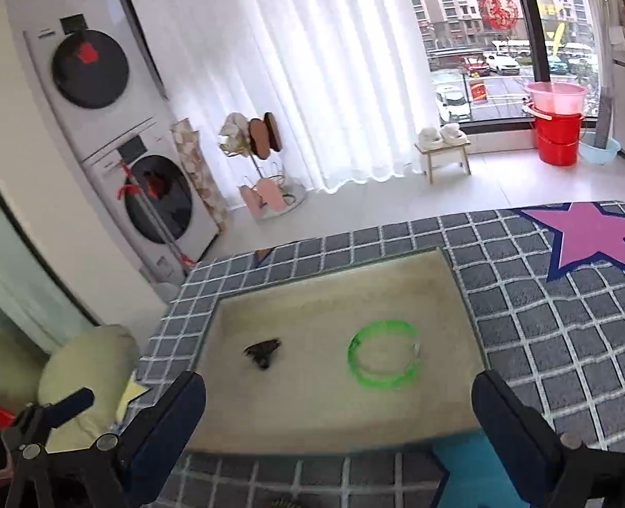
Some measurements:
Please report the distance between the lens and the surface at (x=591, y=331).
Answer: ~20.7 cm
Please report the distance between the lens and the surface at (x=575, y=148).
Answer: ~126.1 cm
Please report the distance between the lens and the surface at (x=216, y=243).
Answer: ~196.5 cm
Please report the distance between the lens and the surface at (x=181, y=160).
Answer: ~174.9 cm
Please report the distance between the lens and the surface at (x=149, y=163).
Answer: ~151.2 cm
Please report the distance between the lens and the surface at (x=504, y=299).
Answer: ~28.3 cm
